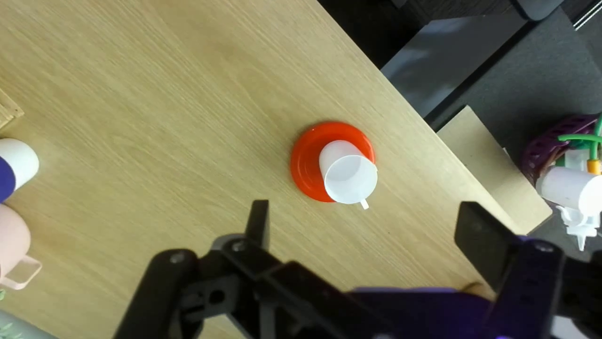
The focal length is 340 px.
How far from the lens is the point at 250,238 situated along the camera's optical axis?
0.401 feet

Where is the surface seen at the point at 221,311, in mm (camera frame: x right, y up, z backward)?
(-26, -47, -115)

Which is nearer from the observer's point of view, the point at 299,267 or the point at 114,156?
the point at 299,267

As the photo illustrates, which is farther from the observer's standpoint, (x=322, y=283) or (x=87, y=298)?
(x=87, y=298)

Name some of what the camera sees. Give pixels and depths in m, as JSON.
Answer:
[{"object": "plate", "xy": [306, 165], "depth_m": 0.545}, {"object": "mug", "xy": [348, 174], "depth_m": 0.549}]

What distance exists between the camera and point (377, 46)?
1.20m

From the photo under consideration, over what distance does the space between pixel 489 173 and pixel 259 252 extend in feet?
2.51

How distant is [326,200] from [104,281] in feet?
1.34

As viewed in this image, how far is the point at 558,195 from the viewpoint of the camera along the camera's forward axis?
2.026 feet

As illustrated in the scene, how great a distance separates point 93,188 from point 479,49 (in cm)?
79.6

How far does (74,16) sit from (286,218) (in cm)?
41.3

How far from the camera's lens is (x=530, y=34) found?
65.3 cm

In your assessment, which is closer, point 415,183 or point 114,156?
point 114,156

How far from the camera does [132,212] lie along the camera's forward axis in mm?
557

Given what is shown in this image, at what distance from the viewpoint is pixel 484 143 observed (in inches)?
28.40

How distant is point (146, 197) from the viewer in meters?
0.55

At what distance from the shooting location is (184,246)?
590 millimetres

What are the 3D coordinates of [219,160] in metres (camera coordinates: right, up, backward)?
(-0.127, 0.017, -0.540)
